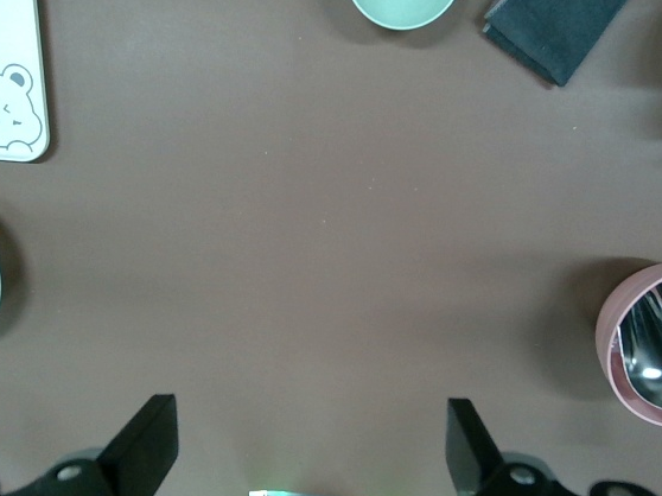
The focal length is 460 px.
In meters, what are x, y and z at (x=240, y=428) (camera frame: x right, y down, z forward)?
(-0.127, 0.254, 0.650)

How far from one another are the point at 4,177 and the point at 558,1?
0.68 m

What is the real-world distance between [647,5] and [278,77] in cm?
41.2

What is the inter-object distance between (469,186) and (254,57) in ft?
0.95

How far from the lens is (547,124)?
51.8cm

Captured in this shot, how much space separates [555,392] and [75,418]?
2.195 ft

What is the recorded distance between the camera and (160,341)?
62.2cm

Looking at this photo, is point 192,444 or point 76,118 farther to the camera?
point 192,444

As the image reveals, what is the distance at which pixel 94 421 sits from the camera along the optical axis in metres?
0.66

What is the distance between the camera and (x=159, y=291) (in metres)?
0.60

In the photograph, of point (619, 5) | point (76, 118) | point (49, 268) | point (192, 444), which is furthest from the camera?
point (192, 444)

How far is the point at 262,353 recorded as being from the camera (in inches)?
24.28

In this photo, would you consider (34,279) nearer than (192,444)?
Yes

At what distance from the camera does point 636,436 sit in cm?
61.5

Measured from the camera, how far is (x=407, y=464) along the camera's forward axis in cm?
64.9

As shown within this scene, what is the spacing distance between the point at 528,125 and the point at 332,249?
274mm

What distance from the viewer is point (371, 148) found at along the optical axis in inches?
21.20

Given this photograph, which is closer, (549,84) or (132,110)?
(549,84)

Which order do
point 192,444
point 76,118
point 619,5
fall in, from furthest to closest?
point 192,444, point 76,118, point 619,5

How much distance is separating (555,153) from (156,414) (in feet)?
1.73

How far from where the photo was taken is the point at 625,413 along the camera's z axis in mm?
607

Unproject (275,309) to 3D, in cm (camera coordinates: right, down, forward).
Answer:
(-7.1, 7.9, 59.9)

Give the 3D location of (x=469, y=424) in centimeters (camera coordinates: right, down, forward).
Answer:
(3.9, 4.9, 12.7)
